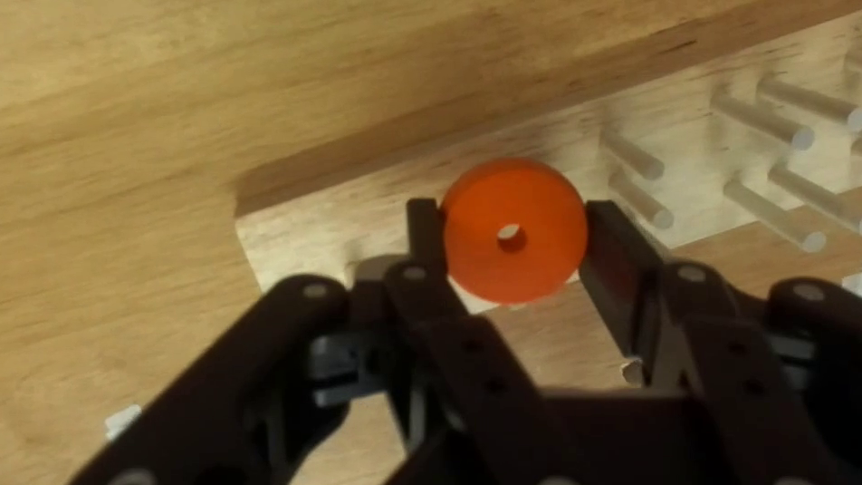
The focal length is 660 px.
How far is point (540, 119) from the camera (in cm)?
18.5
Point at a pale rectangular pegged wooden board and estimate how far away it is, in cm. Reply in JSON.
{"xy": [333, 227], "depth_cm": 19.0}
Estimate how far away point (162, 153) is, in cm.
18.5
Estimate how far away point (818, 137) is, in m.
0.19
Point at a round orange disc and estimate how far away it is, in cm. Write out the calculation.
Position in the image: (514, 275)
Edge pixels: (511, 158), (520, 304)
Span in the image = sqrt((520 - 511)^2 + (304 - 158)^2) = 146 px
Actual span: about 3.5 cm
Distance = focal length * actual span / span in the image = 660 * 3.5 / 146 = 15.8 cm
